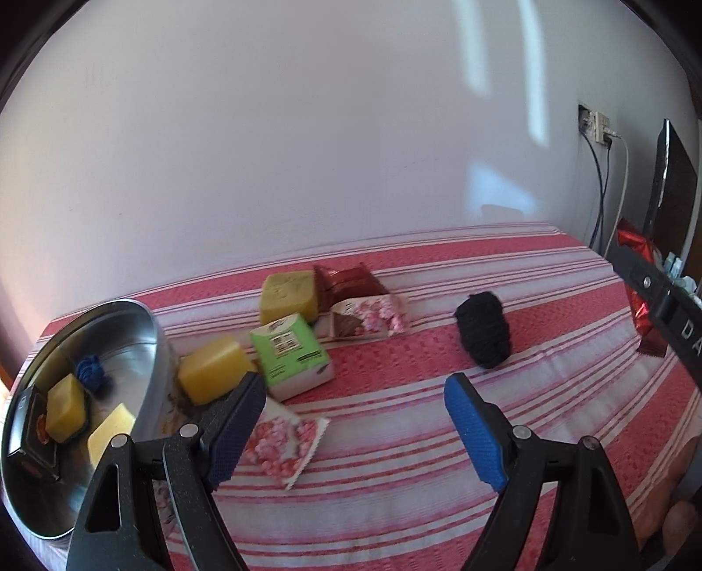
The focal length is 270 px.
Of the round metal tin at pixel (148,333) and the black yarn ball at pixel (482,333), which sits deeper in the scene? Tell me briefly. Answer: The round metal tin.
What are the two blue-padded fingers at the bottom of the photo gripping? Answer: Nothing, they are open
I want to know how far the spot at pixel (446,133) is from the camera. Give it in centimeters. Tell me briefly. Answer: That's 33.9 cm.
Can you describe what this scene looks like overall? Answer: A table with a cloth over it stands against a plain pale wall, with small packets, yellow blocks, a green and white box and a dark ball of yarn spread across it. A round metal container on the left has a few more small items in it. Black gripper fingers reach in from the bottom, and a person's hand is partly visible at the lower right.
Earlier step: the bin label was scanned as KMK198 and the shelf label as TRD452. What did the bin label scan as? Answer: KMK198
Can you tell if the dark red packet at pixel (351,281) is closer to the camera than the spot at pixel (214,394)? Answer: no
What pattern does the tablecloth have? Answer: Red and white stripes
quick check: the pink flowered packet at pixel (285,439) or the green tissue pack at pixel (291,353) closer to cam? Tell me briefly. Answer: It's the pink flowered packet.
